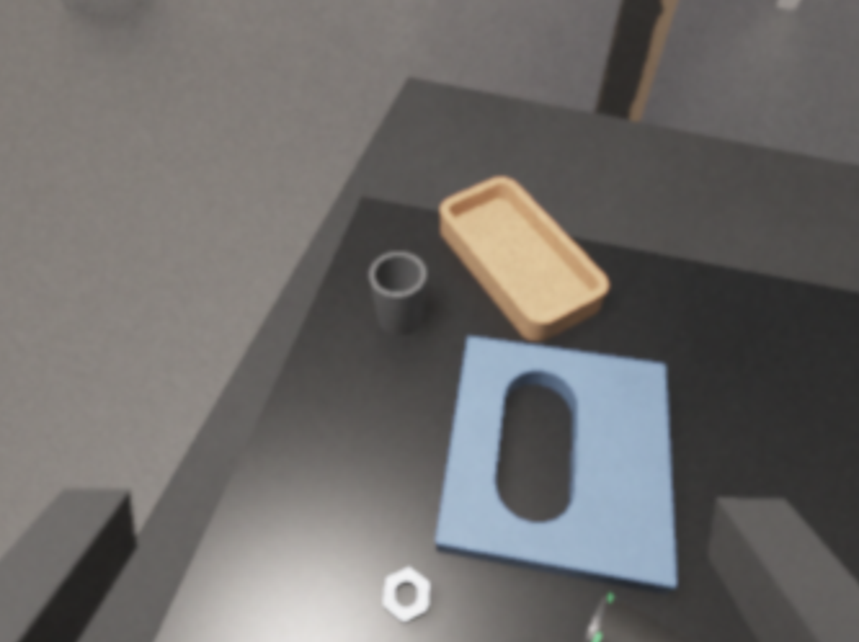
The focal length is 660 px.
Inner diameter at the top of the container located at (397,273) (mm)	27 mm
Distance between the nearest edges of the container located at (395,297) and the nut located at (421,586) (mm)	135 mm
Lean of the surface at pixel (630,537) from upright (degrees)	90°
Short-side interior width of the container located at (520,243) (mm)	48 mm
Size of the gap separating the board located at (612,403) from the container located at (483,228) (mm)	14 mm
